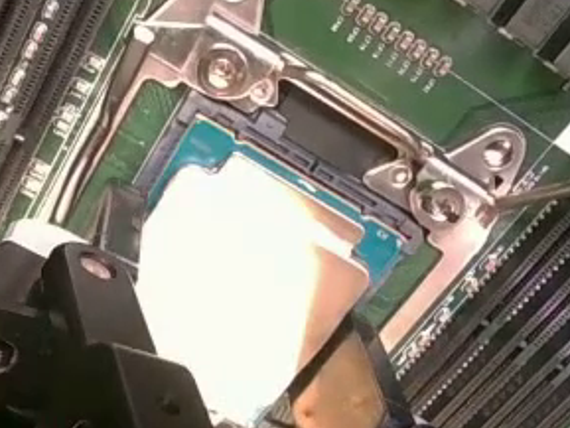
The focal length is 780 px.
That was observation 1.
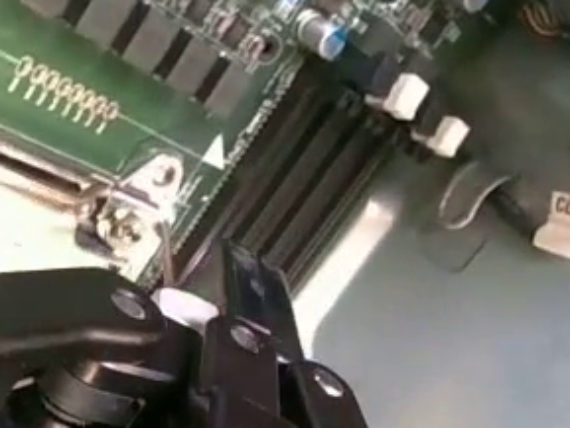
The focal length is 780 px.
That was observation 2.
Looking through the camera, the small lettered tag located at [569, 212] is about eighteen centimetres away.
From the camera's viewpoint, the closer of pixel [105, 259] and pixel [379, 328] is pixel [105, 259].
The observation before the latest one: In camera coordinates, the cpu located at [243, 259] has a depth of fourteen centimetres.
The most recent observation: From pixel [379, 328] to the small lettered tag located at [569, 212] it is five centimetres.
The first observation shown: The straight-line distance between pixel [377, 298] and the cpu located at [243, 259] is three centimetres.
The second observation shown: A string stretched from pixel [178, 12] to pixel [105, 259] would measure five centimetres.
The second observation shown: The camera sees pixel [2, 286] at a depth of ten centimetres.
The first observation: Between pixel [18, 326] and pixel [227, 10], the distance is six centimetres.
